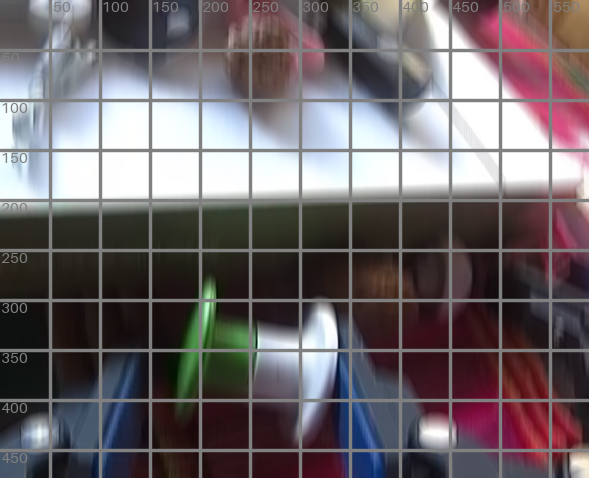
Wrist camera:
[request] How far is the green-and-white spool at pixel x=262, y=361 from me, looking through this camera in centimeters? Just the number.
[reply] 11.1
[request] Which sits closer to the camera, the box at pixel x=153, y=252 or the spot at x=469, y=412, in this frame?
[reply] box at pixel x=153, y=252
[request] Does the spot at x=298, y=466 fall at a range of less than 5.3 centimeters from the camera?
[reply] no
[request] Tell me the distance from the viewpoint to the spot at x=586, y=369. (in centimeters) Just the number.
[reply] 11.2
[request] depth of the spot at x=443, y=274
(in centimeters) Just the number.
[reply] 15.6
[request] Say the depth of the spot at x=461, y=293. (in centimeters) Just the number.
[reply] 15.5
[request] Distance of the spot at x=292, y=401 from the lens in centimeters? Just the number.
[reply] 11.3
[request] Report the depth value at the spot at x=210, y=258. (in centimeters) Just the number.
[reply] 13.2
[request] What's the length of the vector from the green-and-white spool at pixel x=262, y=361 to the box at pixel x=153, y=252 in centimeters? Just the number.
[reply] 3.7
